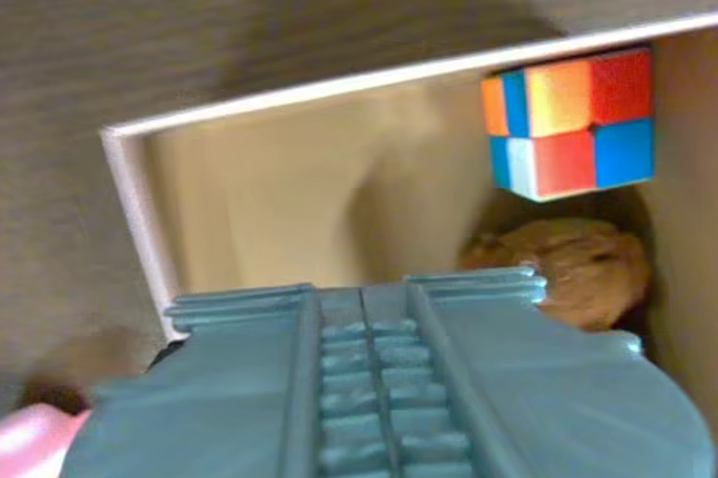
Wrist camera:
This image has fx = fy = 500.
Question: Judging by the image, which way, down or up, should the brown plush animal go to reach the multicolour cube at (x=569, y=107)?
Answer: up

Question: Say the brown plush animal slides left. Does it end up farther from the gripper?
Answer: no

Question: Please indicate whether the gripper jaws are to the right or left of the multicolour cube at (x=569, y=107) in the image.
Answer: left

